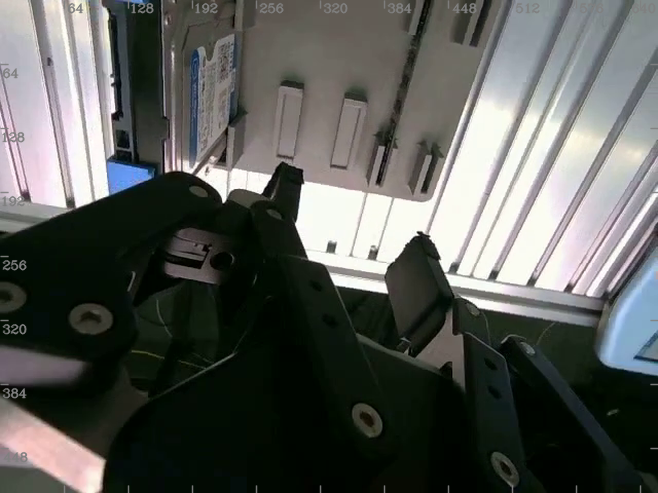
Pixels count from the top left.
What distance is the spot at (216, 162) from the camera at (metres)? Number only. 0.271
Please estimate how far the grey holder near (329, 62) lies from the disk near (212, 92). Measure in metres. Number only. 0.101
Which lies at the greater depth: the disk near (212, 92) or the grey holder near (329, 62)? grey holder
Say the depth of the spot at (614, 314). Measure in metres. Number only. 0.378
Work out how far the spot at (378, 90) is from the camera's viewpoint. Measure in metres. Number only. 0.299
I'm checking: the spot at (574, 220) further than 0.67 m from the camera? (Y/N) N
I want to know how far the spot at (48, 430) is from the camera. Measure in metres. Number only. 0.055
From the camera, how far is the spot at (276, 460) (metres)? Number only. 0.061
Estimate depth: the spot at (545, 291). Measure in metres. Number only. 0.402
